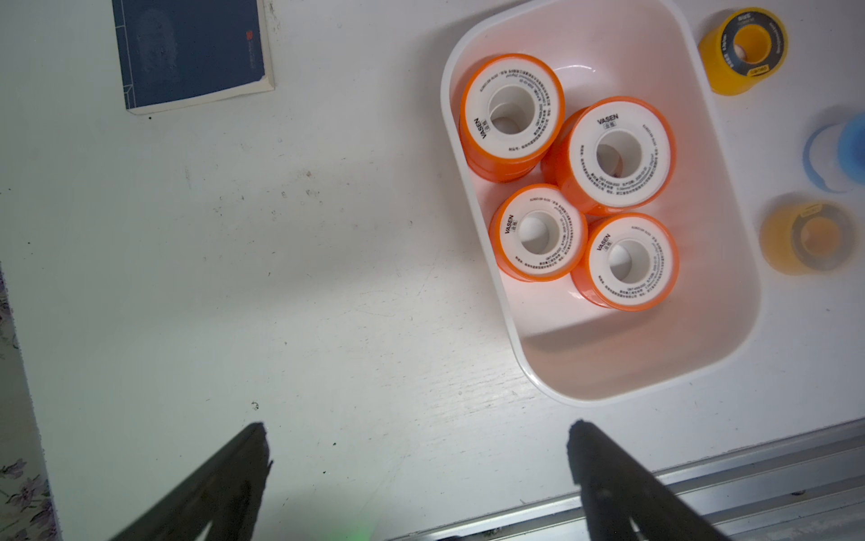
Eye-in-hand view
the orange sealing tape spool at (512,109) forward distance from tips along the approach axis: 18.9cm
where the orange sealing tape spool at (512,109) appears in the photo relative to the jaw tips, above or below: above
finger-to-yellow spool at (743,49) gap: 37.3cm
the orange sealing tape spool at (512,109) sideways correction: right by 6.3cm
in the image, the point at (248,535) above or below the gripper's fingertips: below
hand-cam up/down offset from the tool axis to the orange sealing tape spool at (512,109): up by 8.4cm
